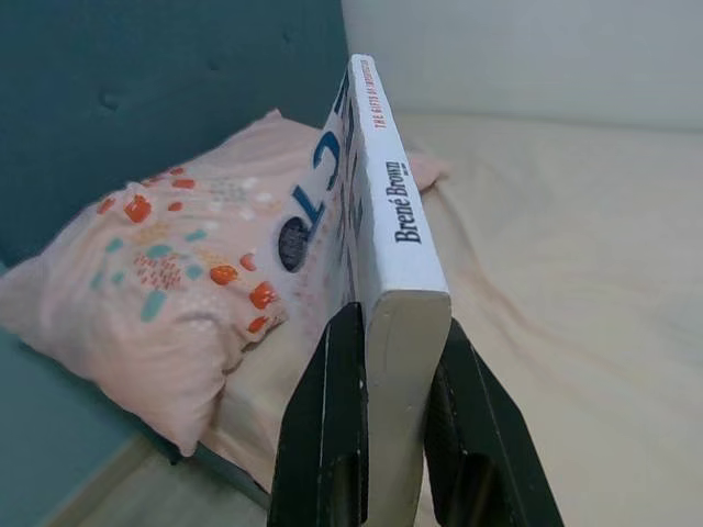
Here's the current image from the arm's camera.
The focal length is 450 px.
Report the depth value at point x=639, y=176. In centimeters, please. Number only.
79.5
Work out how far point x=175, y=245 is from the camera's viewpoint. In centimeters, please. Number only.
58.2
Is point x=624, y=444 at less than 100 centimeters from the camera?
Yes.
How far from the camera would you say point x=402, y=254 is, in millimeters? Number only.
79
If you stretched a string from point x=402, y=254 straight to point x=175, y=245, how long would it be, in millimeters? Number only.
556
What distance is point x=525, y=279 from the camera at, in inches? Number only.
24.4
